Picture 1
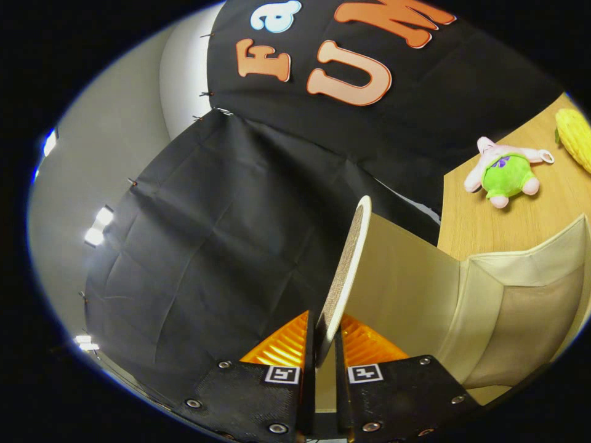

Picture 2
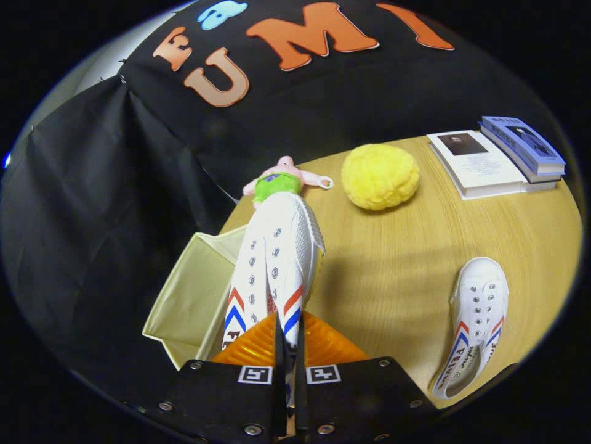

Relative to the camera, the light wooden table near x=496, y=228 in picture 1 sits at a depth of 28.1 cm.
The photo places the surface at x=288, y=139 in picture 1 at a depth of 98.7 cm.
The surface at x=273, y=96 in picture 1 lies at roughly 83.2 cm from the camera.
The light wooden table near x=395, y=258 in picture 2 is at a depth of 30.8 cm.
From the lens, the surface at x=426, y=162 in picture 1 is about 71.7 cm away.
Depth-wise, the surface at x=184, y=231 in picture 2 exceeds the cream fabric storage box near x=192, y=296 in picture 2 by 57.6 cm.
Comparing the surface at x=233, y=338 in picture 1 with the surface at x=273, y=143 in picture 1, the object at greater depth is the surface at x=273, y=143 in picture 1.
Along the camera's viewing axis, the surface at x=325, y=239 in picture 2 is 42.1 cm out.
